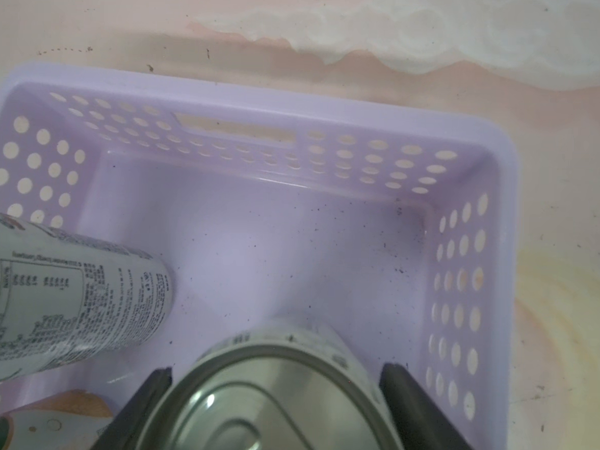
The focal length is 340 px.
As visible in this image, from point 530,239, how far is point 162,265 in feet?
0.74

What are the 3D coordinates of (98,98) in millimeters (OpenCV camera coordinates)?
(-109, -64, 172)

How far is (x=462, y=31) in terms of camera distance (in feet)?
0.80

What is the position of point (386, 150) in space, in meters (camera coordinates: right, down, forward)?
(0.041, -0.034, 0.165)

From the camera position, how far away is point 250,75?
0.824 feet

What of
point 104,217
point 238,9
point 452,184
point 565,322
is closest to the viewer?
point 452,184

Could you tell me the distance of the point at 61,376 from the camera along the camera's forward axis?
219 mm

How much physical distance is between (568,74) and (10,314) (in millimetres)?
320

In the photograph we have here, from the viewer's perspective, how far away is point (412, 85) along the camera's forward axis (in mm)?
240

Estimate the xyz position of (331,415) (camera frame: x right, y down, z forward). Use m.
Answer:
(0.006, 0.034, 0.070)

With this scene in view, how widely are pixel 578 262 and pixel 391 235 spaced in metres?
0.10

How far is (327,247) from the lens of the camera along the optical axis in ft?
0.73

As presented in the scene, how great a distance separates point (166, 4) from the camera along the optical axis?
0.883 ft

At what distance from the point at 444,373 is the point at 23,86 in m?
0.25

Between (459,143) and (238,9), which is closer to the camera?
(459,143)

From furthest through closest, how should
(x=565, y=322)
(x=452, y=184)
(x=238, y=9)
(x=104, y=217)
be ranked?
(x=238, y=9)
(x=104, y=217)
(x=565, y=322)
(x=452, y=184)

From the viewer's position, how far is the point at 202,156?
22.1 centimetres

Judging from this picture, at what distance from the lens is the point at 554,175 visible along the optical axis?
0.22m

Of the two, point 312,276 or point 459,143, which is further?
point 312,276

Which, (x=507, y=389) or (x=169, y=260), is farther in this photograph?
(x=169, y=260)

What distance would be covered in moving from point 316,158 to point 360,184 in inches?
1.48

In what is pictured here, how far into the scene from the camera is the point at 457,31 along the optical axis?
245 mm

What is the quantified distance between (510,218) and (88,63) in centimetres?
31.3
